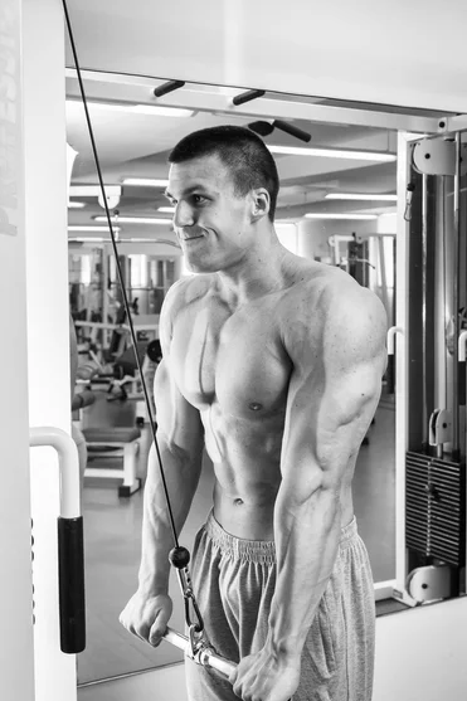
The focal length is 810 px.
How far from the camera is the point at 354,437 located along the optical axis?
5.24 feet

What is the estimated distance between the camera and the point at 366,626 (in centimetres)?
175

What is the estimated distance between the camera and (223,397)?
1655mm

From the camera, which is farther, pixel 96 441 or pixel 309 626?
pixel 96 441

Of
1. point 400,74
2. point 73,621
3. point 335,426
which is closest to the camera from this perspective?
point 73,621

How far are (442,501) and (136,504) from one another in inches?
45.0

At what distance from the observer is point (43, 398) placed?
75.0 inches

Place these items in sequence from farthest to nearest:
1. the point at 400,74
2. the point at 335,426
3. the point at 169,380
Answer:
the point at 400,74 → the point at 169,380 → the point at 335,426

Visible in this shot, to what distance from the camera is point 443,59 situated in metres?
2.51

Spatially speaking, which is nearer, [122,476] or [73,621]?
[73,621]

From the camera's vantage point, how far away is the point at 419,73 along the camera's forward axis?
247cm

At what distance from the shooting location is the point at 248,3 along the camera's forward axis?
2166 mm

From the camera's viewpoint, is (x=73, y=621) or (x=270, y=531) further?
(x=270, y=531)

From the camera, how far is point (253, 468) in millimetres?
1676

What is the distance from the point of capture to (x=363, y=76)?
2376mm

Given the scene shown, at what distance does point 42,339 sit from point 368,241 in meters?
1.03

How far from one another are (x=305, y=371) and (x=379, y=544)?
120cm

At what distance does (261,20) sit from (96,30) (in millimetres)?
467

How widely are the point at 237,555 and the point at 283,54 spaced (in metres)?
1.37

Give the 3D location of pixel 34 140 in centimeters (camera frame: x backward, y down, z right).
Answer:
(-185, -48, -45)

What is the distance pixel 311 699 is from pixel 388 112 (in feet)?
5.38

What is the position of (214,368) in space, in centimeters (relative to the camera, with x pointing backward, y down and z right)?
(-168, 4, -4)

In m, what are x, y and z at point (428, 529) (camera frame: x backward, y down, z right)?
(-2.69, 0.59, 0.65)
